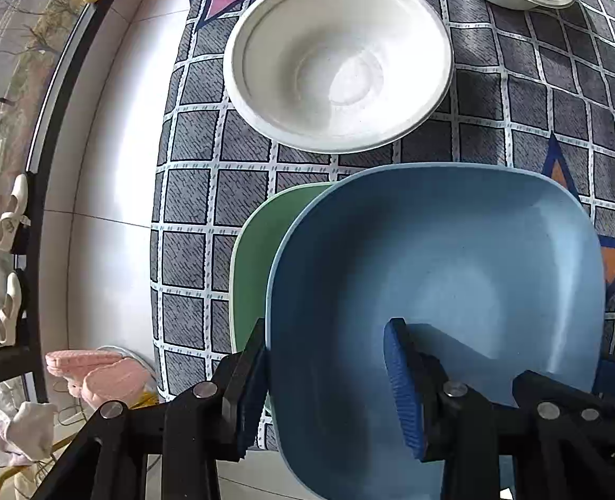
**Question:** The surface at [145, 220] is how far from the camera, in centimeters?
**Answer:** About 80.0 centimeters.

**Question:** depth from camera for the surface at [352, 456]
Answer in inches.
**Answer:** About 4.7 inches.

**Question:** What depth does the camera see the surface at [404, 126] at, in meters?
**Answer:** About 0.142 meters.

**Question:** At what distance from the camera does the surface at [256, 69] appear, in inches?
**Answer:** About 6.6 inches.

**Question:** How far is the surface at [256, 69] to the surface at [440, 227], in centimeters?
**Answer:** About 13.8 centimeters.

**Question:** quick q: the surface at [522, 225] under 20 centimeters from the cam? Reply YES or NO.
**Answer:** YES.

